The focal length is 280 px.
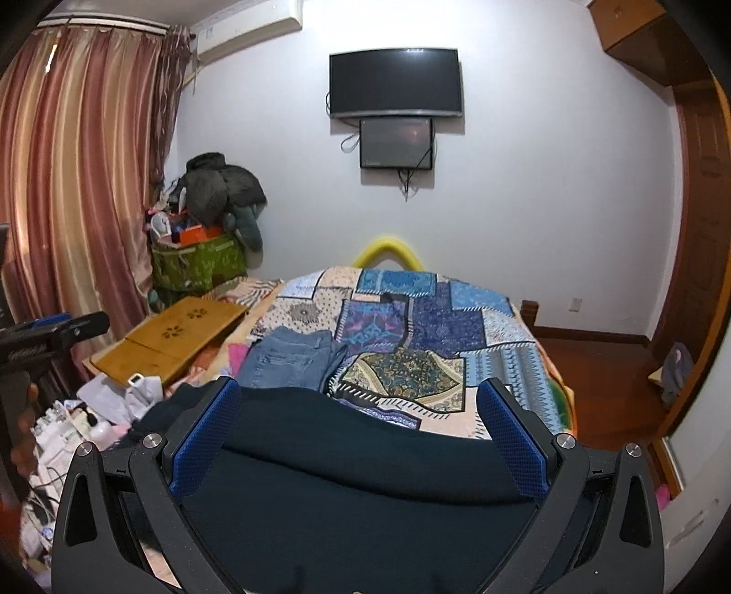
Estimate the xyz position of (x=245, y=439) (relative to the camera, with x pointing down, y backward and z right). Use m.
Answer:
(0.156, -0.265, -0.126)

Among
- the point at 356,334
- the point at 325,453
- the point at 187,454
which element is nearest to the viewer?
the point at 187,454

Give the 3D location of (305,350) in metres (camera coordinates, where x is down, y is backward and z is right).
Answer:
(0.103, -0.547, -0.106)

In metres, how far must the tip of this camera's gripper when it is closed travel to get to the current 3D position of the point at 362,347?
0.47

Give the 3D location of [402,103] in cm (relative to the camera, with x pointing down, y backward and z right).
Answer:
(-90.2, -104.0, 20.3)

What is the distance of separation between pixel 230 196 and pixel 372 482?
55.45 inches

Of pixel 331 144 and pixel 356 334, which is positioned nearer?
pixel 356 334

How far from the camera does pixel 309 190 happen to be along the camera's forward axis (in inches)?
54.02

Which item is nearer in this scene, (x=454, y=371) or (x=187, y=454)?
(x=187, y=454)

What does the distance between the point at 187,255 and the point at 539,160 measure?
1.86 metres

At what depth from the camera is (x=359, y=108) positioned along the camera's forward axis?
1092 mm

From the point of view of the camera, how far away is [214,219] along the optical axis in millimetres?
1246

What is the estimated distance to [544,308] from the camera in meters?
1.34

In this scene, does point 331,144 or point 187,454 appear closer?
point 187,454

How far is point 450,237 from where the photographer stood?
1.32m

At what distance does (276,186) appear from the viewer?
54.78 inches

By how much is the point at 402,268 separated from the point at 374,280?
0.64 m

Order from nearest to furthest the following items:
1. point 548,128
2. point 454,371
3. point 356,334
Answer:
point 454,371, point 356,334, point 548,128

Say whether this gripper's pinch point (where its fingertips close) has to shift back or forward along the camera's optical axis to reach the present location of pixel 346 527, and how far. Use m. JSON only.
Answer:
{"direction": "forward", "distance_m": 0.058}

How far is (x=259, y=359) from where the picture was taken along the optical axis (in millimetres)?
515

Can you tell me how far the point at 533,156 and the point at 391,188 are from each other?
766 mm

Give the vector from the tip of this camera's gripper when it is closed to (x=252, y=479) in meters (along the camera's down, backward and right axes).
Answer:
(0.147, -0.097, -0.109)

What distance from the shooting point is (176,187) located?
4.240 ft

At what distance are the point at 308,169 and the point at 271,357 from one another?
44.57 inches

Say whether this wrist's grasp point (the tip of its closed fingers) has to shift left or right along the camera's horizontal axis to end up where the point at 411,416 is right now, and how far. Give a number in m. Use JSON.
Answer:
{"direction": "right", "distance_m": 0.080}

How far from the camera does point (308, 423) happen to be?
299 mm

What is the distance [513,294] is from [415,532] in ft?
4.71
